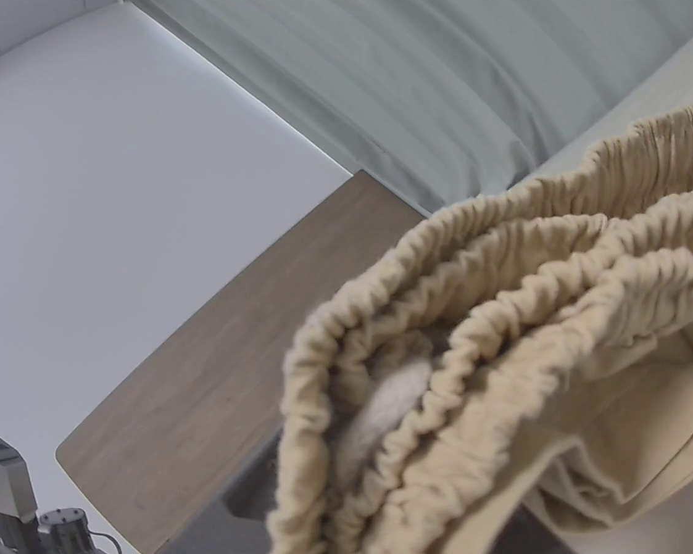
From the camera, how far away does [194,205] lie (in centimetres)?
110.3

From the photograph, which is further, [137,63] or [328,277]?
[137,63]

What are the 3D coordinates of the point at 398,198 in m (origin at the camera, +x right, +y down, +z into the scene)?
(0.217, -0.324, 1.286)

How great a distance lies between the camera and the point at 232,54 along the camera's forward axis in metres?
1.232

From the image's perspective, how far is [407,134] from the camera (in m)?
1.078

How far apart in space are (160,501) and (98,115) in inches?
58.98

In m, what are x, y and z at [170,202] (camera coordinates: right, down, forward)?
(-0.658, -0.260, 1.079)

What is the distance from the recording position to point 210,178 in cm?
116.3

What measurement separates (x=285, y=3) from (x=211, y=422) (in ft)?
4.677

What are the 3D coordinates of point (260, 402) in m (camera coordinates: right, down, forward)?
(-0.245, 0.361, 0.884)

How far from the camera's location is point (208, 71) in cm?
136.0

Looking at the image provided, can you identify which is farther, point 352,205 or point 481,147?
point 352,205

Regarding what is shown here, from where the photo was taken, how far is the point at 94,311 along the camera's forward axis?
0.874 m

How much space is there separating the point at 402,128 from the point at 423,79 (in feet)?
0.697

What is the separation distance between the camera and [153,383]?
828mm

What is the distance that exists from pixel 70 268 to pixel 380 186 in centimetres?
120.5

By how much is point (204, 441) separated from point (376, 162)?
1.145 metres

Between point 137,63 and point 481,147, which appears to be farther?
point 137,63

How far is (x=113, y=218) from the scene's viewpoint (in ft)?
3.259

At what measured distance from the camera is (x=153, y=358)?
855 mm

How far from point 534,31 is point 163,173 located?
1.336m
